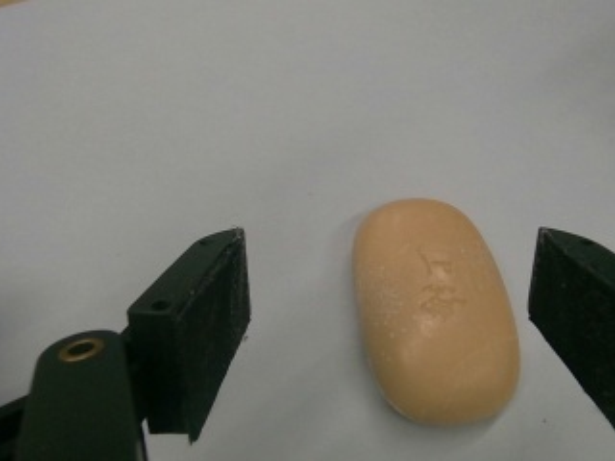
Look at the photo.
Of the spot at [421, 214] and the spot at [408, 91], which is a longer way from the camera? The spot at [408, 91].
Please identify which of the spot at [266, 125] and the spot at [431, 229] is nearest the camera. The spot at [431, 229].
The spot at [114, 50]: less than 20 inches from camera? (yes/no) Yes.
